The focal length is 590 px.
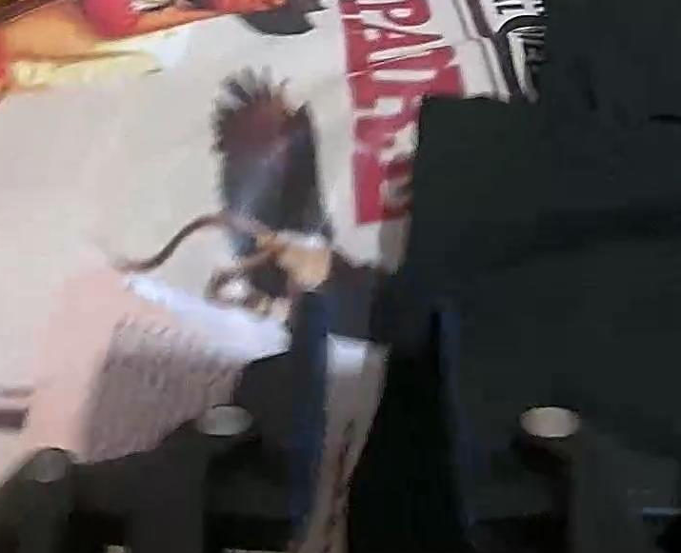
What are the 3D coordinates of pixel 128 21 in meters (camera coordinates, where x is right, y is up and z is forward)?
(-0.081, 0.091, 0.192)

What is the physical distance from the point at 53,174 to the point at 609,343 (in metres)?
0.16

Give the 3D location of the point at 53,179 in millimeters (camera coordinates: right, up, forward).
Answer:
(-87, 26, 160)

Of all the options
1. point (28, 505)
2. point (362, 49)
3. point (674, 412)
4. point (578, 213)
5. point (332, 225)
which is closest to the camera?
point (28, 505)

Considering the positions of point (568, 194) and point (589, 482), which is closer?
point (589, 482)

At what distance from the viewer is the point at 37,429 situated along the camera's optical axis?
144 millimetres

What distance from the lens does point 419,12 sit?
21.4 cm

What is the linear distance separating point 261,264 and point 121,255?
40mm

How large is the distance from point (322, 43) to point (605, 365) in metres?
0.14

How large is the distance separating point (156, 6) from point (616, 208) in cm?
17.5

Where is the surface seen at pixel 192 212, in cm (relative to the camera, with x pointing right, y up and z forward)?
(-4.1, 1.7, 16.0)

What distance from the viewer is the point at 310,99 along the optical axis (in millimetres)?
175

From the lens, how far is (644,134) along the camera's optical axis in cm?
14.8

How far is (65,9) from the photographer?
19.0 centimetres

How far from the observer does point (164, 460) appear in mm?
77

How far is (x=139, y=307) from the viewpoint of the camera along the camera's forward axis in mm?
153

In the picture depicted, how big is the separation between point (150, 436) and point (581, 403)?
0.349 feet

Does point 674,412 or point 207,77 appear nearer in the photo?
point 674,412

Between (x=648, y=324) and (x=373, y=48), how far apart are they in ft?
0.42

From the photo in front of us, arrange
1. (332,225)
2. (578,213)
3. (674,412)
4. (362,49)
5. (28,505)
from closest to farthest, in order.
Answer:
(28,505) → (674,412) → (578,213) → (332,225) → (362,49)

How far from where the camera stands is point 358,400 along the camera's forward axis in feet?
0.49

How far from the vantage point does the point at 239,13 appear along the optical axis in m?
0.20

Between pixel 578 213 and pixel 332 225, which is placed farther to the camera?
pixel 332 225
